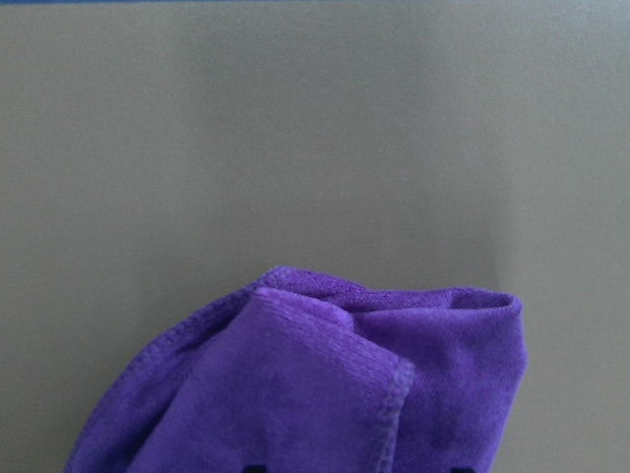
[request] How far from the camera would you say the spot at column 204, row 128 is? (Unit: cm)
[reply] 18.0 cm
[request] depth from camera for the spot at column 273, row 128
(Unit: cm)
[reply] 18.2 cm
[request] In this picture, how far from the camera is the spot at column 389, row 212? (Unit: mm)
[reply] 189 mm
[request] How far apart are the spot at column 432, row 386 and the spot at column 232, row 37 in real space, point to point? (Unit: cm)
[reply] 14.5 cm
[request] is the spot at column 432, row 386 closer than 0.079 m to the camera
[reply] no
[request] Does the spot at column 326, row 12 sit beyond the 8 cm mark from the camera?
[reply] yes
